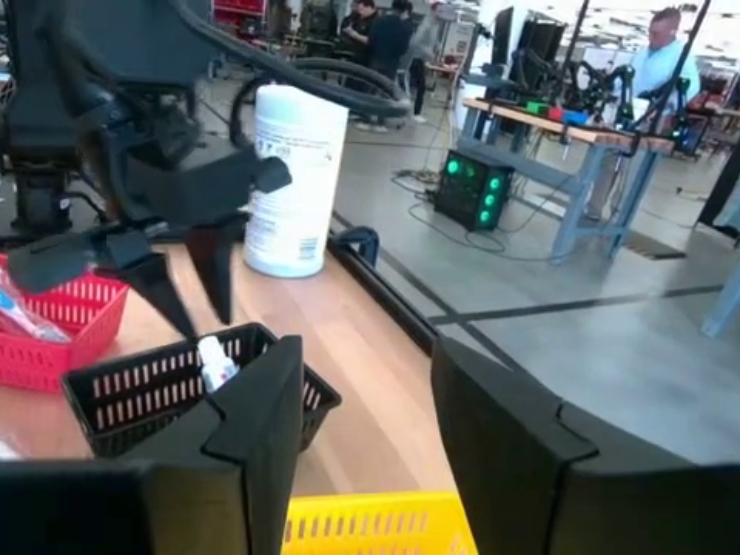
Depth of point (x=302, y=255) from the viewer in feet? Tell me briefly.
Its depth is about 2.0 feet.
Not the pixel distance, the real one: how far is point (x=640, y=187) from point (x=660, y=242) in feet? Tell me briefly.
roughly 3.0 feet
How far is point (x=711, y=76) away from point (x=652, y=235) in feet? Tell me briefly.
It's about 4.8 feet.
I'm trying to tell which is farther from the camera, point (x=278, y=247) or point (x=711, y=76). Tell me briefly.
Looks like point (x=711, y=76).
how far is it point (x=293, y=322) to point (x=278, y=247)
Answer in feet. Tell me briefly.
0.4 feet or so.
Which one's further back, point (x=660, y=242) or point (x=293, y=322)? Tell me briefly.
Point (x=660, y=242) is further away.
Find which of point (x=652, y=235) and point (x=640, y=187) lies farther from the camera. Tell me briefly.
Point (x=652, y=235) is deeper.
